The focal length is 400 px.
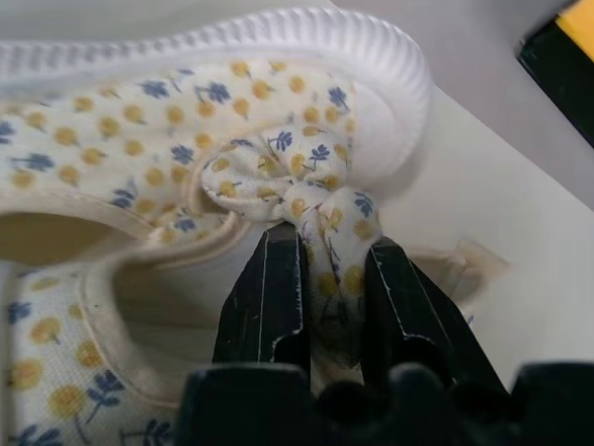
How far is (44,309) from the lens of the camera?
75 mm

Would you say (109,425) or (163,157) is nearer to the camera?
(109,425)

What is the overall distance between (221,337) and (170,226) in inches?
2.27

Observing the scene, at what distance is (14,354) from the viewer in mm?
69

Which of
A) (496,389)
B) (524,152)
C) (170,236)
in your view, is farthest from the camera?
(524,152)

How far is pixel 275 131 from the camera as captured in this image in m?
0.113

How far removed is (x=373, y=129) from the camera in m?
0.147

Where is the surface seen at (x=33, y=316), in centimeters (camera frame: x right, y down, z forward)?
(-5.0, 1.8, 7.4)

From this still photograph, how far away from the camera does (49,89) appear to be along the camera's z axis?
0.120 metres

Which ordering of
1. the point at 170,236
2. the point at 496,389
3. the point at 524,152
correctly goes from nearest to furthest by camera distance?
the point at 496,389
the point at 170,236
the point at 524,152

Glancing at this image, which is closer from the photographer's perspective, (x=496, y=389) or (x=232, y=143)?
(x=496, y=389)

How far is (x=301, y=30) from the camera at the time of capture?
0.136m

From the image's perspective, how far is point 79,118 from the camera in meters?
0.119

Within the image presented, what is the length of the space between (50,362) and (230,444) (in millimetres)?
41

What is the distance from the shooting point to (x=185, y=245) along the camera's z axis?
108mm

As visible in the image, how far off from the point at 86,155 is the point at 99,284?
0.052 meters

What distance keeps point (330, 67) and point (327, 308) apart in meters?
0.093

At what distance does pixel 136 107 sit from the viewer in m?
0.125

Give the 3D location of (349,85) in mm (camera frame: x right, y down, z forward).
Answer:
(18, -48, 139)

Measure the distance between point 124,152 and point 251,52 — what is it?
0.176ft

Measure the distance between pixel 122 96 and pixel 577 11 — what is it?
0.183 m

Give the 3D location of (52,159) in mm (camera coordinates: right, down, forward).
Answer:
(-70, -18, 112)

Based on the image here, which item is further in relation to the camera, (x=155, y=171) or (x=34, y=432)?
(x=155, y=171)
